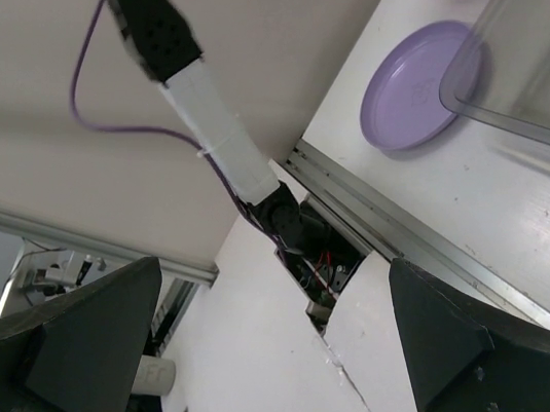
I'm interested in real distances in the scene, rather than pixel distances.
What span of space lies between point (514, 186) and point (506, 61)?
0.551ft

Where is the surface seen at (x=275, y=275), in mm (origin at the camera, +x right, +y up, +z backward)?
(0, -126, -724)

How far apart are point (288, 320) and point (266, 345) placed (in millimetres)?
67

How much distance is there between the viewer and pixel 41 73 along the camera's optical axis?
0.663 meters

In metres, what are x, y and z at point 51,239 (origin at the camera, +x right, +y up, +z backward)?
(-0.414, -0.063, -0.757)

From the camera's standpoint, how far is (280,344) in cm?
64.8

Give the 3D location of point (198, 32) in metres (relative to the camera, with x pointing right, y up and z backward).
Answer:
(-0.137, 0.313, -0.736)

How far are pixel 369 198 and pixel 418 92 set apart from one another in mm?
168

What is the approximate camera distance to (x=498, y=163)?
0.442 meters

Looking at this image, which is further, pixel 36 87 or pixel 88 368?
pixel 36 87

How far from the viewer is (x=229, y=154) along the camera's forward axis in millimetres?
499

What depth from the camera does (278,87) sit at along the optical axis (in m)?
0.828

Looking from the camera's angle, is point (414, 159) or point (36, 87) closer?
point (414, 159)

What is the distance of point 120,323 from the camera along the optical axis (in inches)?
4.56

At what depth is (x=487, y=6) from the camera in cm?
41.6

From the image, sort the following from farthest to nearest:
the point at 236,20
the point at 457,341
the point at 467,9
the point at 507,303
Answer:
the point at 236,20 → the point at 467,9 → the point at 507,303 → the point at 457,341

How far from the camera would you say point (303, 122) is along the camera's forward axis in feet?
2.868

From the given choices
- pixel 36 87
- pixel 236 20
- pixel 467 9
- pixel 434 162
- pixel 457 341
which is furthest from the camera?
pixel 236 20

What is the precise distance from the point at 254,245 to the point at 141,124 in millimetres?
315

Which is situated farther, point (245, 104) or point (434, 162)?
point (245, 104)

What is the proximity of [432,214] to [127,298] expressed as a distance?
44.3 cm

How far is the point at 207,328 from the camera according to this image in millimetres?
865

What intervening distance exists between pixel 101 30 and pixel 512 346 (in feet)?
2.476
